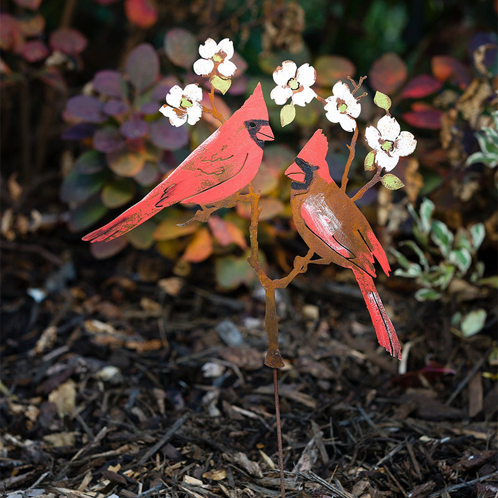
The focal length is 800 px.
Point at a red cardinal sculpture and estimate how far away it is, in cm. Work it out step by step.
Pixel: (337, 230)
Opposite edges: (300, 152), (399, 357)
Span in the image = √((399 - 300)² + (357 - 152)²) = 228 px
Actual span ≈ 17.3 cm
Distance from the camera = focal length · actual span / span in the image = 800 · 17.3 / 228 = 60.7 cm
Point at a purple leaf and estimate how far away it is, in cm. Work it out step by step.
Pixel: (142, 66)
Opposite edges: (140, 89), (144, 43)
Span in the image = √((144 - 140)² + (89 - 43)²) = 46 px
Actual span ≈ 5.2 cm
Distance from the camera = focal length · actual span / span in the image = 800 · 5.2 / 46 = 90.4 cm
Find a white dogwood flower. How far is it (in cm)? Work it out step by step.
Pixel: (389, 142)
Opposite edges: (377, 121), (399, 159)
Span in the image = √((399 - 377)² + (159 - 121)²) = 44 px
Actual span ≈ 3.3 cm
Distance from the camera = focal length · actual span / span in the image = 800 · 3.3 / 44 = 60.0 cm
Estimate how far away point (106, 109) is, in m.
0.86
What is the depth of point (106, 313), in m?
0.96
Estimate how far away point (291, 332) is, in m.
0.91
